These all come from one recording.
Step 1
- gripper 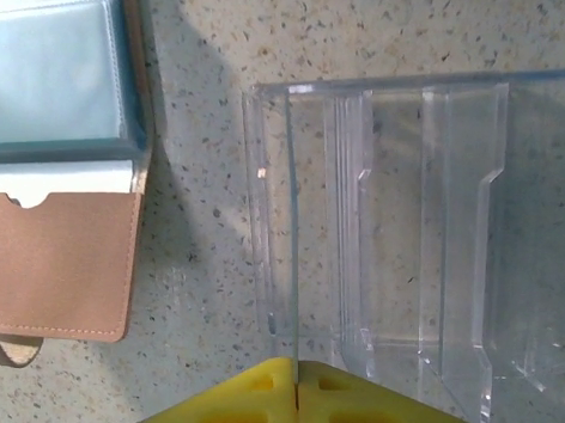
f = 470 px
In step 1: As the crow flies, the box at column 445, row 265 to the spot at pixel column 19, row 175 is 18.1 centimeters.
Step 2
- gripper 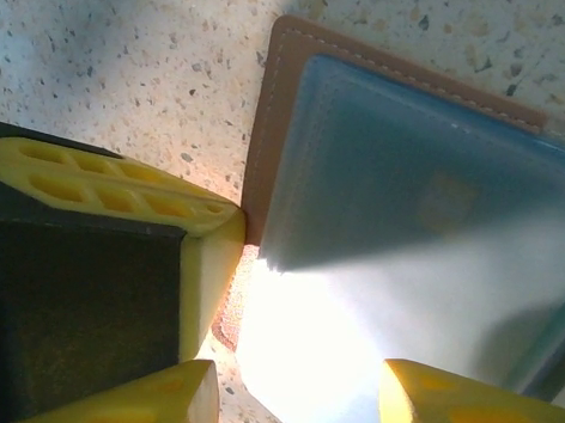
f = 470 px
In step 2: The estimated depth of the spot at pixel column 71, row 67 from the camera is 15.9 centimeters.
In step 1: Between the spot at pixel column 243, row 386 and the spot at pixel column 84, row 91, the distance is 14.7 centimeters.
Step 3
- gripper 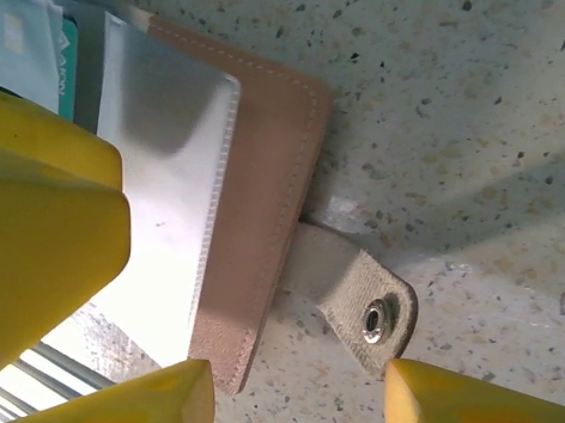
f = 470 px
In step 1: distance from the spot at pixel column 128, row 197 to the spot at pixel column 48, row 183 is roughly 3.9 centimeters
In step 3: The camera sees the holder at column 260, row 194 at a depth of 13.3 centimeters.
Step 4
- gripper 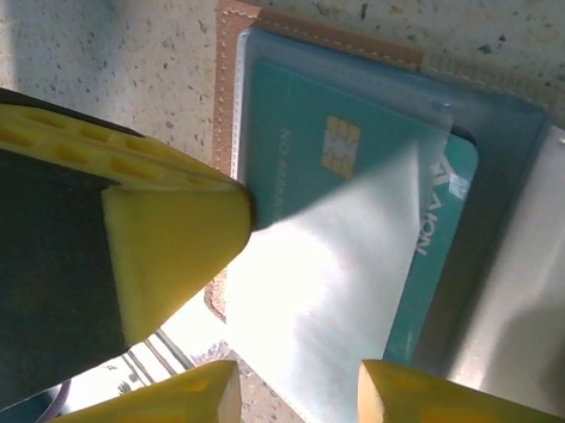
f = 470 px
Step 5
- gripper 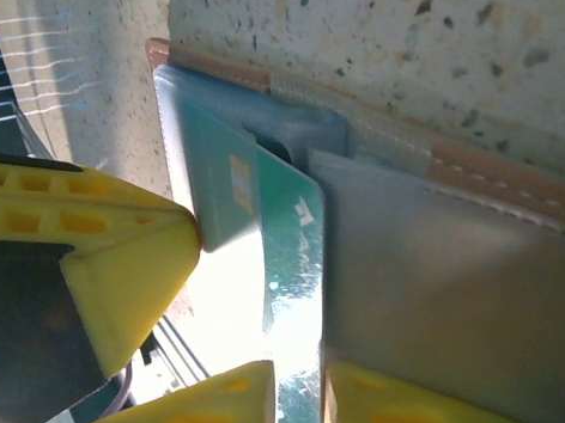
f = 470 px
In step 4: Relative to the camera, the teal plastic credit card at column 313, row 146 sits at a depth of 9.5 centimeters.
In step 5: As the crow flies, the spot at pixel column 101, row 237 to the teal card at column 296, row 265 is 4.4 centimeters.
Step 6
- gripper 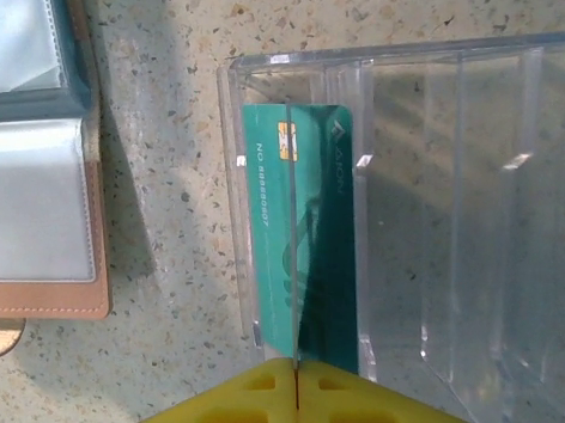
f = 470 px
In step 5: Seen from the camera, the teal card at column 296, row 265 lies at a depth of 9.0 centimeters.
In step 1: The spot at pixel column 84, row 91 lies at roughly 18.2 centimeters from the camera.
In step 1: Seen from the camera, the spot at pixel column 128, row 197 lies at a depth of 18.7 centimeters.
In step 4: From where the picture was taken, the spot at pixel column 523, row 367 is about 8.2 centimeters away.
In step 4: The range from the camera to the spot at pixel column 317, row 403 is 11.9 centimeters.
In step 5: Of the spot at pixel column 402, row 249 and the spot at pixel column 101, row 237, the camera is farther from the spot at pixel column 101, row 237.
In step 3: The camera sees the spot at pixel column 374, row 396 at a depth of 14.5 centimeters.
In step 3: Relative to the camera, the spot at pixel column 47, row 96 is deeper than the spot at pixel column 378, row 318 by 4.3 centimeters.
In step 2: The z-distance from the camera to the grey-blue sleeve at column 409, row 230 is 8.9 centimeters.
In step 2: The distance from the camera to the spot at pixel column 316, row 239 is 10.5 centimeters.
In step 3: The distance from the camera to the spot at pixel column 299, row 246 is 13.7 centimeters.
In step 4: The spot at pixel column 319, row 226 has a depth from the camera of 10.0 centimeters.
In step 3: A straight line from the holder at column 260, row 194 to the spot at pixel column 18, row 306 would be 7.7 centimeters long.
